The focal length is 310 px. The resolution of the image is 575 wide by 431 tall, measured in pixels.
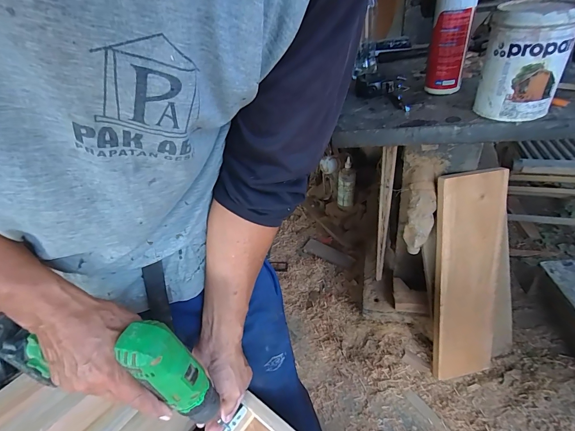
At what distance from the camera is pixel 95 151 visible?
8.58 inches

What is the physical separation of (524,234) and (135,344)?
176.7 centimetres

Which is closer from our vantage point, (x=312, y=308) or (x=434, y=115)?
(x=434, y=115)

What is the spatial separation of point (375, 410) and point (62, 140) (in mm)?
1079

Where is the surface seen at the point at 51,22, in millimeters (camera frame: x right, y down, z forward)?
(-114, -93, 156)

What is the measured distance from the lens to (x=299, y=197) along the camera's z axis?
0.39 meters

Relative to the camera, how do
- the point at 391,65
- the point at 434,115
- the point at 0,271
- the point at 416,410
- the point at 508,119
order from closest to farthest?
the point at 0,271
the point at 508,119
the point at 434,115
the point at 391,65
the point at 416,410

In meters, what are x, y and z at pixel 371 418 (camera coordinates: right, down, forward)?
(0.258, 0.626, 0.936)

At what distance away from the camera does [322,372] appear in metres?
1.06

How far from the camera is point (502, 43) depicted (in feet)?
1.53

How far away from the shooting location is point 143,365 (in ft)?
0.95

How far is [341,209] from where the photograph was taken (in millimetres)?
1680

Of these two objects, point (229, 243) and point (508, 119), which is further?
point (508, 119)

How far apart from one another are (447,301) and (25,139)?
3.249 ft

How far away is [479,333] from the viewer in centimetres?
92.0

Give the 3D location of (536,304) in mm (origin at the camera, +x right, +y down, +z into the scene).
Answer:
(931, 334, 1128)

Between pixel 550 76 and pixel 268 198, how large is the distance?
47.9 centimetres

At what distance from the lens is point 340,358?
1078mm

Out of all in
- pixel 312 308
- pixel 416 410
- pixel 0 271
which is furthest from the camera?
pixel 312 308

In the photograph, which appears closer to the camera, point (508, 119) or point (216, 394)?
point (216, 394)

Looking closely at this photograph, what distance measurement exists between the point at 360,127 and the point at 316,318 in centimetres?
87.4

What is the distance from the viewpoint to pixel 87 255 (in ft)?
1.13

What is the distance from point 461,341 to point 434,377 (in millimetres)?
171
